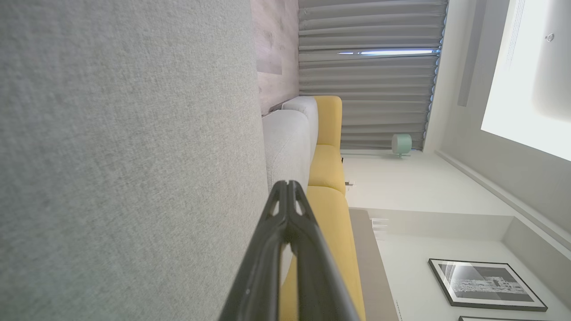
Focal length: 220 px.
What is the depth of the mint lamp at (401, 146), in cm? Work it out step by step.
Actual size ~ 32.0 cm
Opposite edges: (401, 133), (401, 156)
Apparent size = 156 - 133 = 23 px
Distance = focal length * actual size / apparent size = 220 * 32.0 / 23 = 306.1 cm
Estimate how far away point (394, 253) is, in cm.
180.8
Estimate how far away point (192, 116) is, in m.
0.183
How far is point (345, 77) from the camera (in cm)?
331.8
